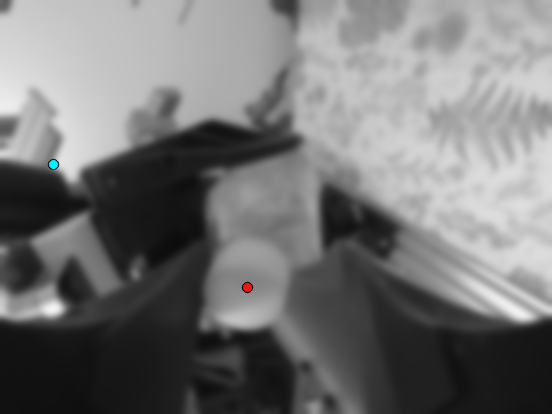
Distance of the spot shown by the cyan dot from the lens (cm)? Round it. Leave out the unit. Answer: 65
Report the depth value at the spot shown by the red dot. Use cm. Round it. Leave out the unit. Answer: 12
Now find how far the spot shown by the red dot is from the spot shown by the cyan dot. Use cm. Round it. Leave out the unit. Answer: 68
